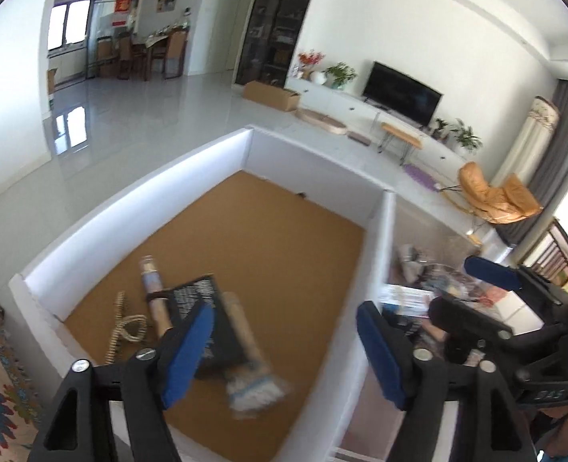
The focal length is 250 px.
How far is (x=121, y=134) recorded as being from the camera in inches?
66.65

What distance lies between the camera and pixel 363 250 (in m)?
0.434

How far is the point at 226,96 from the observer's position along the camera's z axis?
110.93 inches

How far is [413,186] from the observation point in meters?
2.140

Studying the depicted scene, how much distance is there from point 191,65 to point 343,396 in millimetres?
4722

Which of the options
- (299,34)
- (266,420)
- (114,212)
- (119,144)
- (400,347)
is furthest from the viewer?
(299,34)

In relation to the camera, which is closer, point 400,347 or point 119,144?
point 400,347

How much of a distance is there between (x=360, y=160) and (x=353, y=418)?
2.256 m

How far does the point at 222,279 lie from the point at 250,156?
0.299 meters

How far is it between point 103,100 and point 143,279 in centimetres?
346.1

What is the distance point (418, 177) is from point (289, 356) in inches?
104.45

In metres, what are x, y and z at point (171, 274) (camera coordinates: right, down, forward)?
(-0.153, 0.058, 0.305)

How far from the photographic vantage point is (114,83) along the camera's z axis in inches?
110.34

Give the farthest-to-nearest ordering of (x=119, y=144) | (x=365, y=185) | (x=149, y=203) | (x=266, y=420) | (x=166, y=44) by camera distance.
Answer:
(x=166, y=44) → (x=119, y=144) → (x=365, y=185) → (x=149, y=203) → (x=266, y=420)

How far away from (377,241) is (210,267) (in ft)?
0.760

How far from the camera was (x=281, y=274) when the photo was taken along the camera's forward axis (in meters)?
0.355

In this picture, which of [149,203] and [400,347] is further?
[149,203]

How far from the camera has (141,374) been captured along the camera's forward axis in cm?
6.0

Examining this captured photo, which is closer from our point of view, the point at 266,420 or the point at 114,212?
the point at 266,420

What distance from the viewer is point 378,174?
207.5 cm

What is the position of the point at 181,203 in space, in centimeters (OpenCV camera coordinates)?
(-17.2, -4.6, 38.5)

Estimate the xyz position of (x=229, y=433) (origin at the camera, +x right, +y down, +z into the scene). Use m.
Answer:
(-0.055, 0.205, 0.184)

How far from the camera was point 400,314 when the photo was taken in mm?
305
